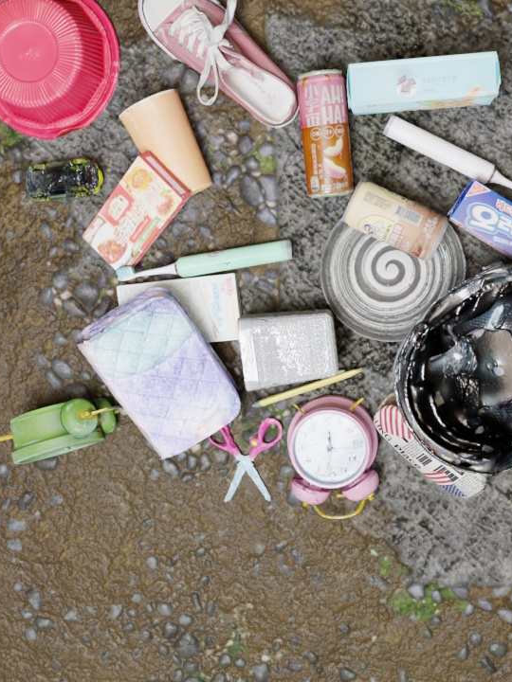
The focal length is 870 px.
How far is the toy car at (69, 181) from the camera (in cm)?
111.1
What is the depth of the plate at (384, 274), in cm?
108.4
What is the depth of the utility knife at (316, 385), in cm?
110.6
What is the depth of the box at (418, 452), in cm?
107.6
